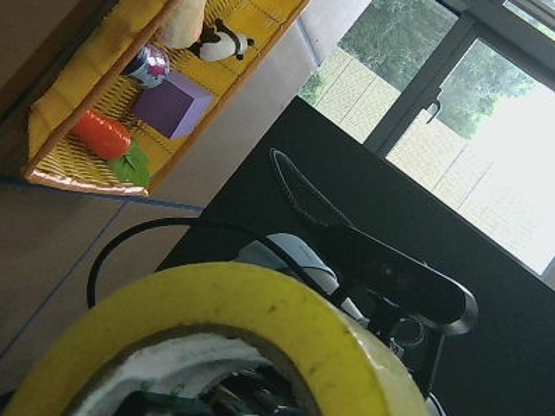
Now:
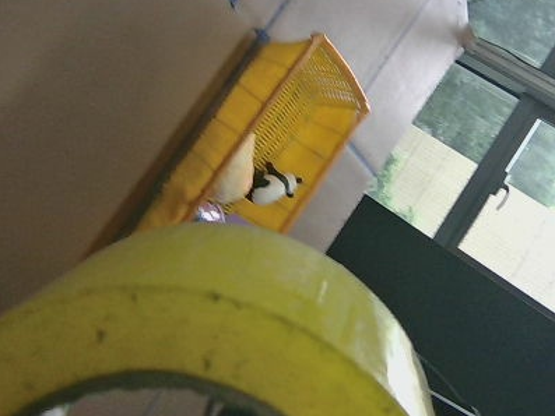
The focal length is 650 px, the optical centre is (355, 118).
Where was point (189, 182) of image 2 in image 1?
[134, 14]
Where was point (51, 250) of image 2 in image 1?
out of view
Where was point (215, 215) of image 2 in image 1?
[160, 61]
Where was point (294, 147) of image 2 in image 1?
[246, 7]
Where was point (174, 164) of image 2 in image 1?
out of view
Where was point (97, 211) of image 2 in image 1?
[29, 32]
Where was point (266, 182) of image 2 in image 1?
[216, 37]
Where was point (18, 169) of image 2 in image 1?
out of view
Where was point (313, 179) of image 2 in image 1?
[264, 44]
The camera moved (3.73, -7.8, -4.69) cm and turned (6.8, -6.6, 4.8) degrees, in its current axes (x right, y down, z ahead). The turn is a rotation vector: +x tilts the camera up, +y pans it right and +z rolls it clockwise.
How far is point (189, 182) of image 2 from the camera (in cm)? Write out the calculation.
Same point in image 1: (134, 14)
Lens distortion: small
Corrected for the turn = (134, 14) rotated by (-6.8, 6.6, -4.8) degrees = (212, 109)
Parallax in y = 109 − 182 = -73 px
Pixels from centre = 109 − 118 = -9 px
Depth = (focal length × move down − pixels from centre × move ahead) / parallax = (650 × (-7.8) − (-9) × (-4.69)) / (-73) = (-5070 − 42.21) / (-73) = -5112.21 / (-73) = 70.0 cm
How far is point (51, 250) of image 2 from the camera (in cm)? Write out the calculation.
Same point in image 1: out of view, so can't triangulate
Estimated depth ≈ 62.2 cm
